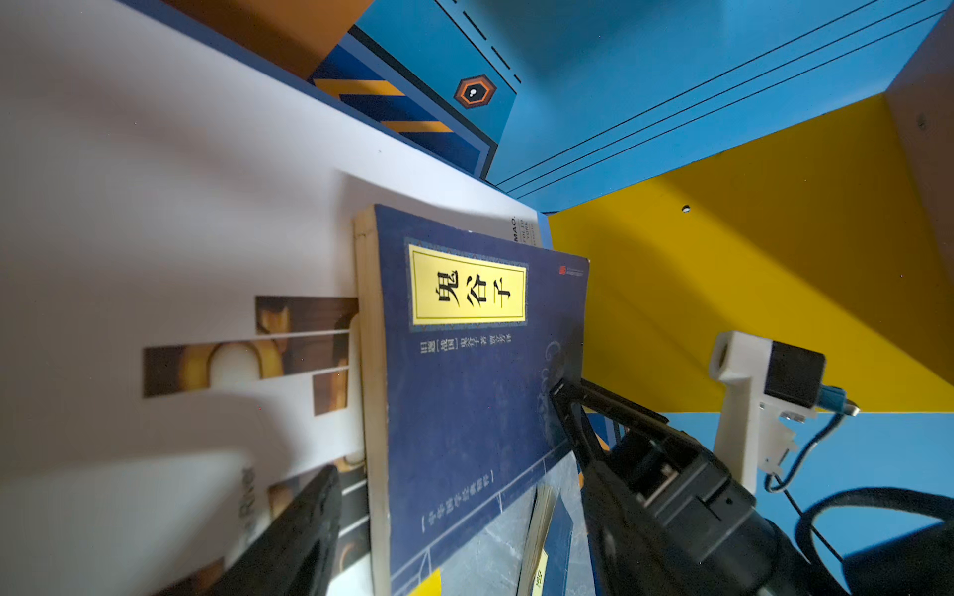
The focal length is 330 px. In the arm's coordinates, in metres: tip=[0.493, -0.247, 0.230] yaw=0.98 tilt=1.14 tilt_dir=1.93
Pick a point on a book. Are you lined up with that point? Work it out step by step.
Book: at (472, 305)
Where the gripper would land if lowered straight down: (384, 477)
Gap right in the image ≈ 0.038 m
Gap up in the image ≈ 0.065 m
Image right, in the arm's axes = (cos(yaw), sin(yaw)) = (cos(0.98), sin(0.98)) = (0.557, 0.830)
Image up, in the arm's axes = (-sin(yaw), cos(yaw)) = (-0.830, 0.557)
Move = gap right × image right + gap up × image up = 0.038 × (0.557, 0.830) + 0.065 × (-0.830, 0.557) = (-0.033, 0.068) m
Goal = tip + move = (0.493, -0.247) + (-0.033, 0.068) = (0.460, -0.179) m
Distance to move = √((-0.033)² + 0.068²) = 0.076 m
Lined up (within 0.02 m)? 0.076 ≥ 0.02, so no
